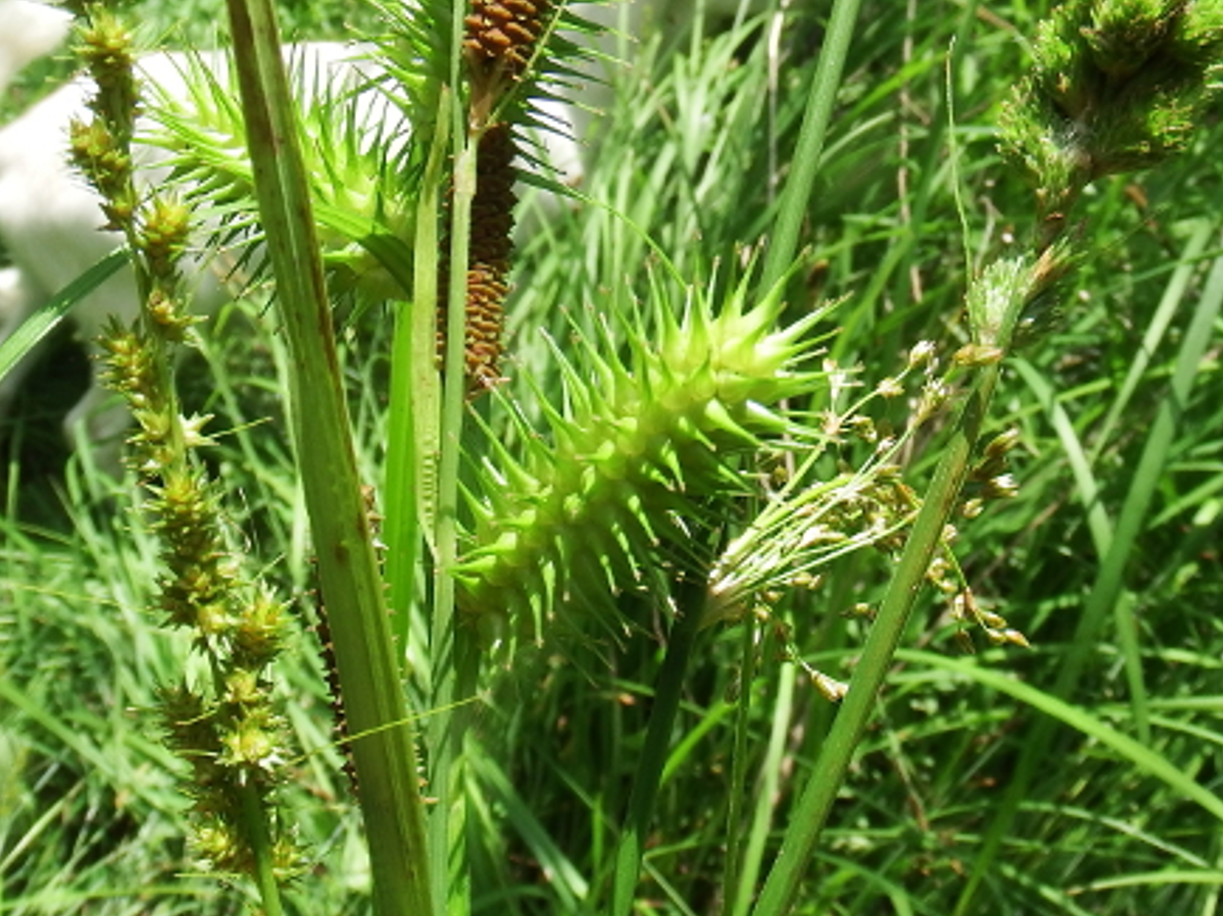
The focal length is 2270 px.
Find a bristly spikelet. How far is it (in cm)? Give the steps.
Position in the image: (632, 460)
Endpoints: (466, 613), (815, 314)
Apparent span = √((815 − 466)² + (613 − 314)²) = 460 px
Real span ≈ 5.8 cm
Depth = focal length × real span / apparent span = 2270 × 5.8 / 460 = 28.6 cm
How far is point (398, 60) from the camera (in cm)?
31.7
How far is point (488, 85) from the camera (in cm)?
30.1
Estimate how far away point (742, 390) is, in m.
0.274
